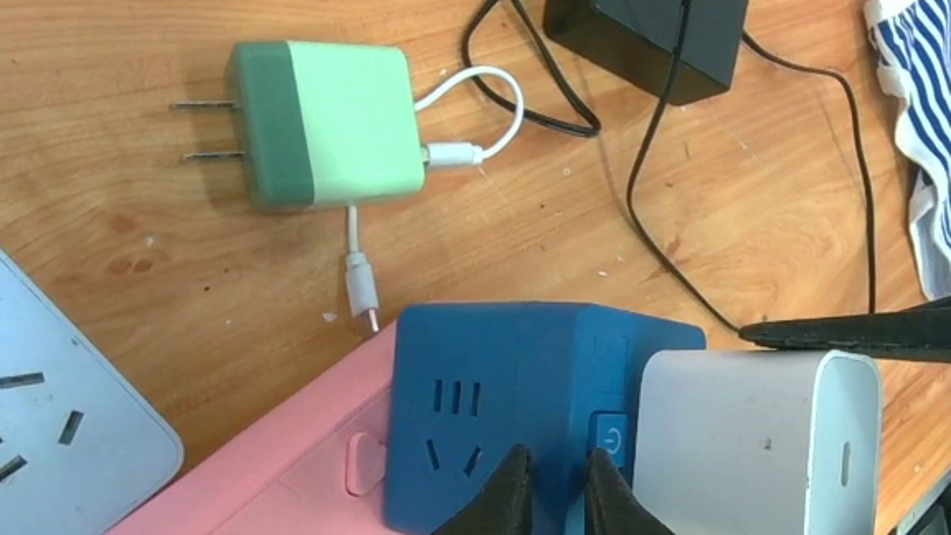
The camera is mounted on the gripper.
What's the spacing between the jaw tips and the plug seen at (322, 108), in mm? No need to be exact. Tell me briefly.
The plug seen at (322, 108) sits 110 mm from the gripper's fingertips.
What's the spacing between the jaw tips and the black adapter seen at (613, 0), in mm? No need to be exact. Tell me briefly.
The black adapter seen at (613, 0) sits 165 mm from the gripper's fingertips.
